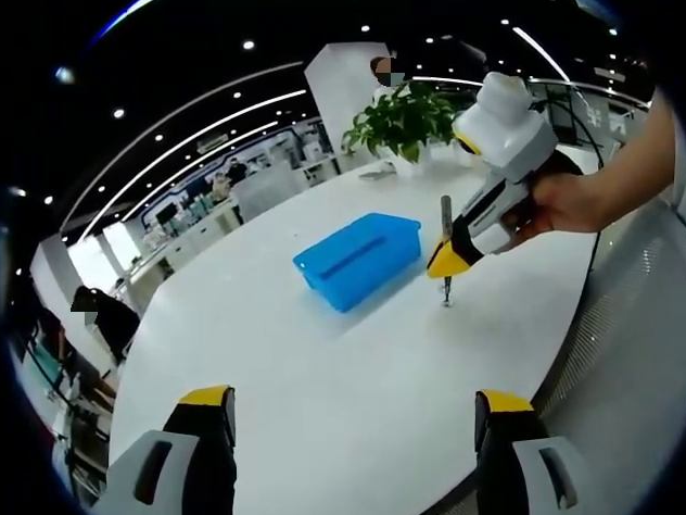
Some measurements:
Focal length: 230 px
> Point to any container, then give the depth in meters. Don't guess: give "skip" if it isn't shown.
[360, 256], 0.39 m
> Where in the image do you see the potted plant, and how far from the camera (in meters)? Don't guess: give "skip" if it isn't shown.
[405, 116], 0.57 m
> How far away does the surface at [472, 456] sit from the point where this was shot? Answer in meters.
0.10 m
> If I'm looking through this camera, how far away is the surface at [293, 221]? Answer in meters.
0.74 m
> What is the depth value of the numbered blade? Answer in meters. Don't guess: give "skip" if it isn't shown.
skip
